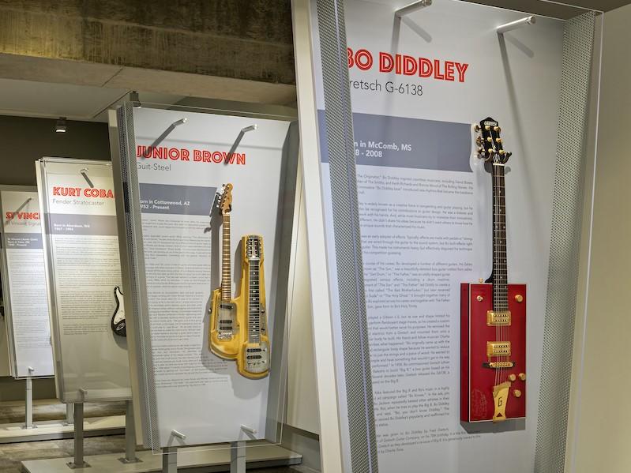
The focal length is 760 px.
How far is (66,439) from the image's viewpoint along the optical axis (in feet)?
23.2

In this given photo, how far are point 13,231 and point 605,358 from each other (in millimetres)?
6377

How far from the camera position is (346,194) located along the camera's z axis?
162 centimetres

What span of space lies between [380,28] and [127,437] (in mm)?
4935

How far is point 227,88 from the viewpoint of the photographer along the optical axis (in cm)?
396

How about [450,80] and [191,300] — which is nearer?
[450,80]

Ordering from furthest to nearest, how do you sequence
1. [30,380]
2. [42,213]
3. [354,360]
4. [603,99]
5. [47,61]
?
[30,380], [42,213], [47,61], [603,99], [354,360]

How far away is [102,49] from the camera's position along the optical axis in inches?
138

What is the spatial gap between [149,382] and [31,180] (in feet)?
18.9

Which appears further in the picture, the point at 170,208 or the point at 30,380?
the point at 30,380

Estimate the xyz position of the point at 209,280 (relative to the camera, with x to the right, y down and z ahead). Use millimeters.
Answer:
(-492, 206, 3553)

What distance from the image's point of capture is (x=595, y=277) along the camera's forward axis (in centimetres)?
259

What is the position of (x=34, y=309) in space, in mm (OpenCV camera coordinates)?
(-2743, 709, 7457)

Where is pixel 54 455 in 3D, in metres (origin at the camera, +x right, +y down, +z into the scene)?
(-2.17, 1.81, 6.33)

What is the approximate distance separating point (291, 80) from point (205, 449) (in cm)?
190

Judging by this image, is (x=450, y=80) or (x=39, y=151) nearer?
(x=450, y=80)

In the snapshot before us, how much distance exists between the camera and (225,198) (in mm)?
3596

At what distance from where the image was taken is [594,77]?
1.94 metres

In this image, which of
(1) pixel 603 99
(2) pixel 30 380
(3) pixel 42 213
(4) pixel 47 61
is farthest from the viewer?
(2) pixel 30 380

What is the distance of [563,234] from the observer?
189 centimetres

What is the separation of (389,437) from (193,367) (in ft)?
6.74

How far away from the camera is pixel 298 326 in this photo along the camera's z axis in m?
4.21

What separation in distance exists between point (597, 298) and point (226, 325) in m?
1.73
